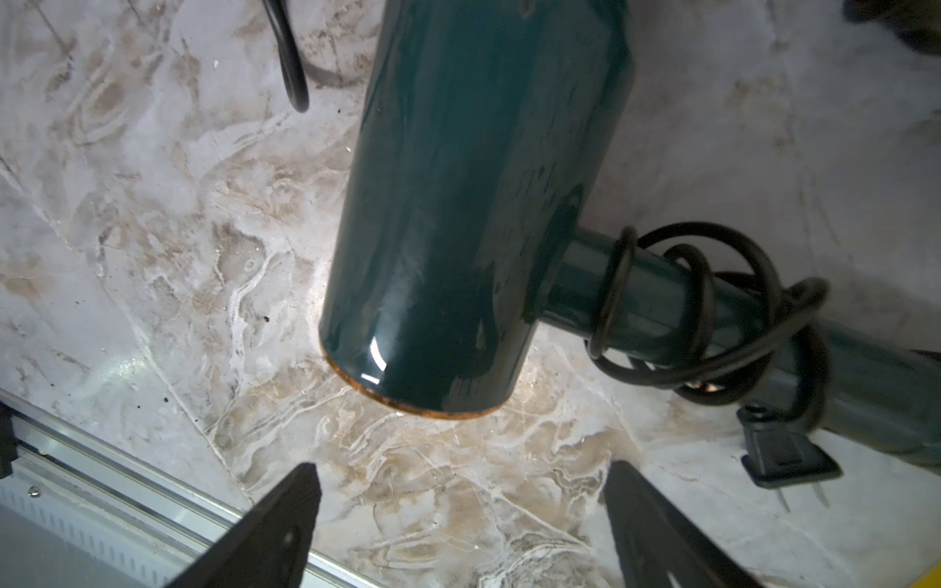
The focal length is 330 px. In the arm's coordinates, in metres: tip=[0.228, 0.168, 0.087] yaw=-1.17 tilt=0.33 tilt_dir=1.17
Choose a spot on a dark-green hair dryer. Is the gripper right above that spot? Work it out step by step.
Dark-green hair dryer: at (473, 204)
Going straight down, the gripper lands at: (500, 365)
Error right in the image ~ 0.001 m
Error up in the image ~ 0.071 m
Image right, in the arm's axes = (cos(yaw), sin(yaw)) = (cos(-1.17), sin(-1.17)) = (0.390, -0.921)
Image up, in the arm's axes = (-sin(yaw), cos(yaw)) = (0.921, 0.390)
Move = error right * image right + error up * image up = 0.001 * (0.390, -0.921) + 0.071 * (0.921, 0.390) = (0.066, 0.027) m
New position = tip + move = (0.228, 0.168) + (0.066, 0.027) = (0.294, 0.195) m
Length of the move = sqrt(0.066**2 + 0.027**2) = 0.071 m
Lined up (within 0.02 m)? 0.071 >= 0.02, so no
